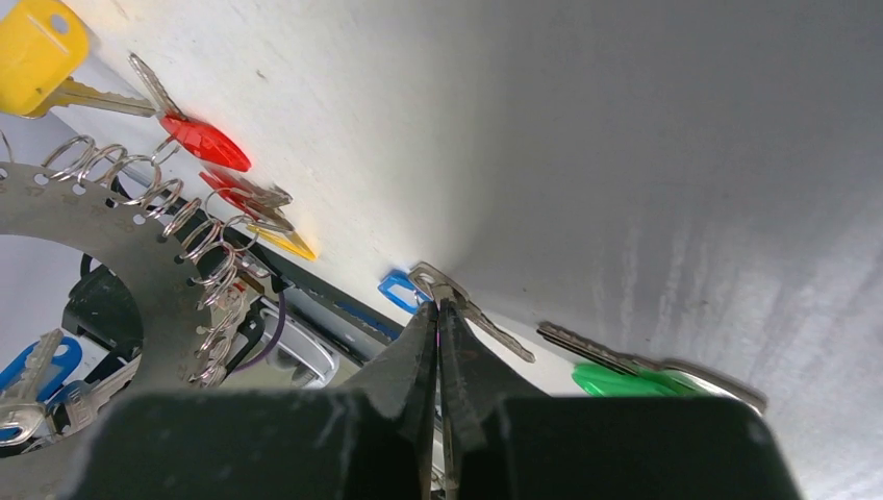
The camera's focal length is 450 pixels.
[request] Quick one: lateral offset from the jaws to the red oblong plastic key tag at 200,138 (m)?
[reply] left by 0.087 meters
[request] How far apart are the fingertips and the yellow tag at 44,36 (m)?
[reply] 0.154 meters
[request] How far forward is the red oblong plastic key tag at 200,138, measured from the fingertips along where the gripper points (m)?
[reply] 0.055 meters
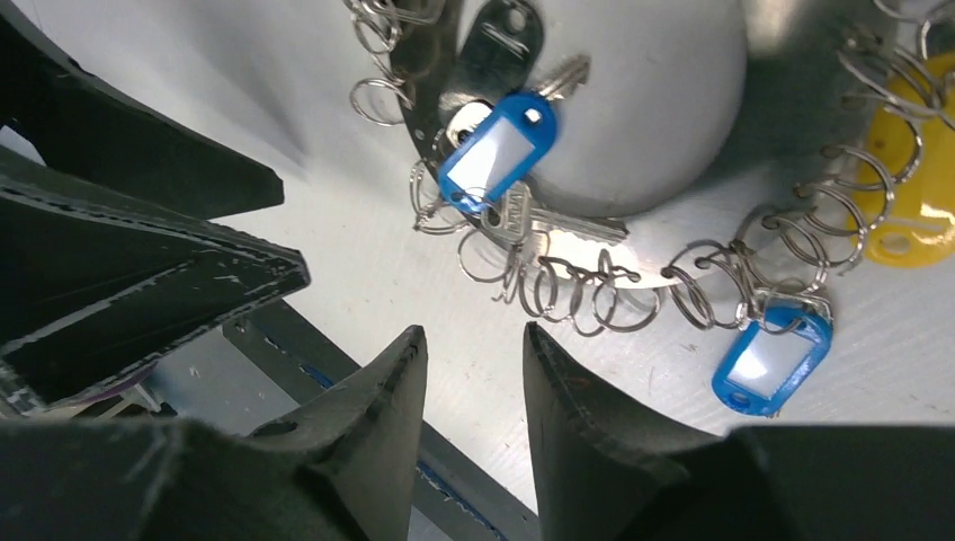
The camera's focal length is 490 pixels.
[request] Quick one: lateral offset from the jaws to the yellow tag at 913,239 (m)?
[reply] right by 0.103 meters
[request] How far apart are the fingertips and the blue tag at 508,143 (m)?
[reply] 0.060 meters
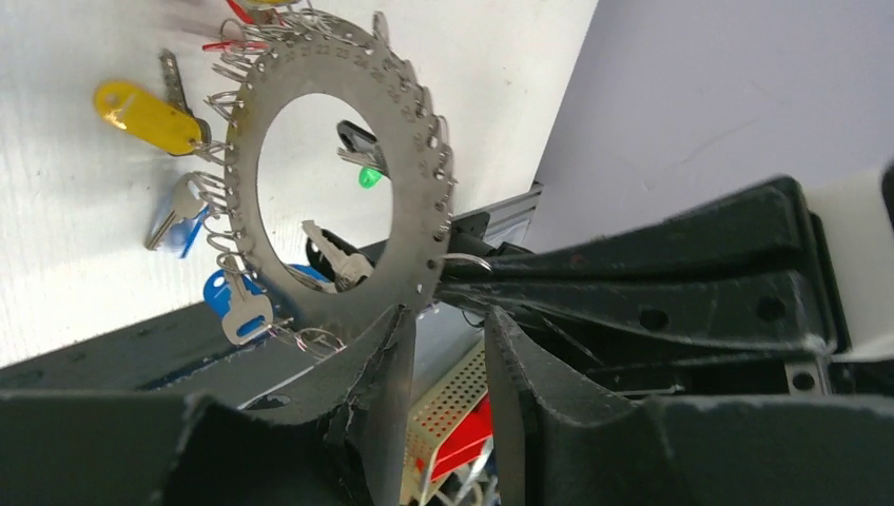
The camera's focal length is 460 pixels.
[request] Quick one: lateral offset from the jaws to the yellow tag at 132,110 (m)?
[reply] left by 0.160 meters
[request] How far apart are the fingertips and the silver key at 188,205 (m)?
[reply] 0.210 meters
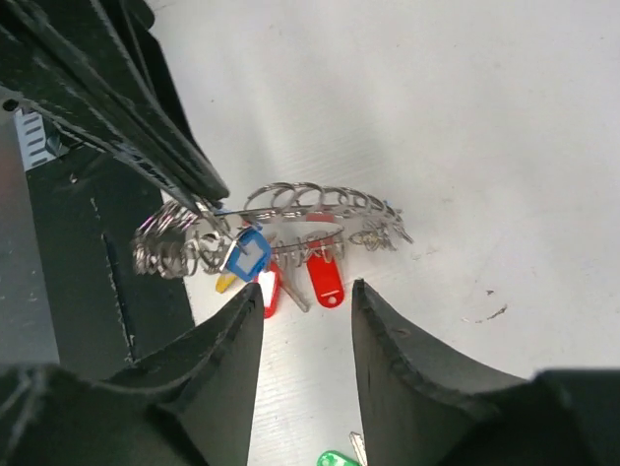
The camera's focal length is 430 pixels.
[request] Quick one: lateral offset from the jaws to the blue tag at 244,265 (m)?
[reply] left by 0.028 meters
